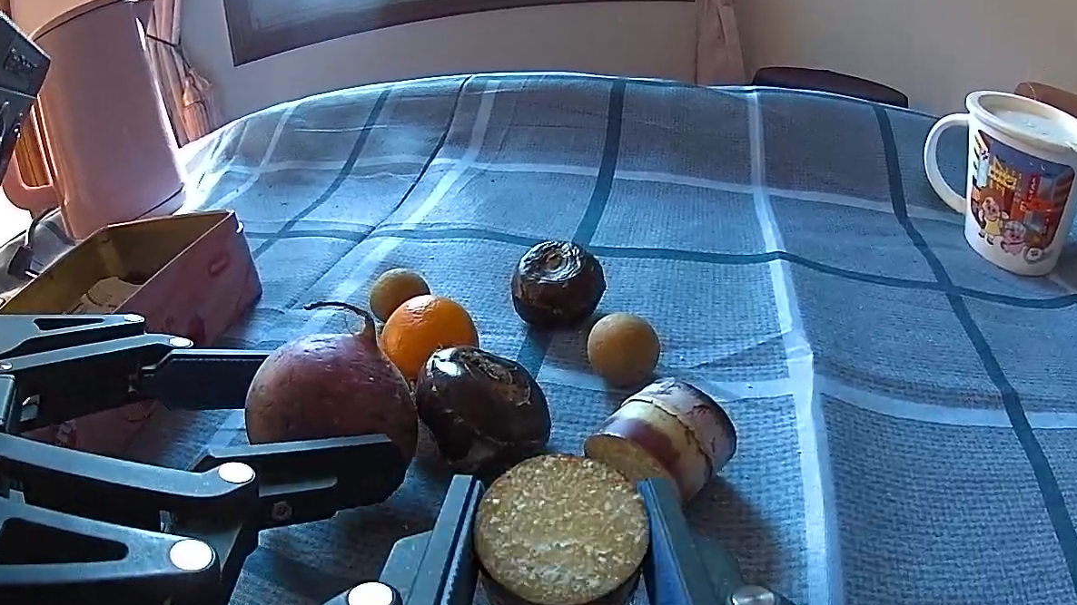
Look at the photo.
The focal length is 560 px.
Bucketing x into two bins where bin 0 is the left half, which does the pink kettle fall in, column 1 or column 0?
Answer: Column 0
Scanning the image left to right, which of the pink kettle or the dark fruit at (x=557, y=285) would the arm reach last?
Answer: The dark fruit
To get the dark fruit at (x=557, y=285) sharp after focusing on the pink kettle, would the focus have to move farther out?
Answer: No
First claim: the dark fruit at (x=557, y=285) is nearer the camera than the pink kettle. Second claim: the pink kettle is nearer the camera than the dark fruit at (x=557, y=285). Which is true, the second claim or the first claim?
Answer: The first claim
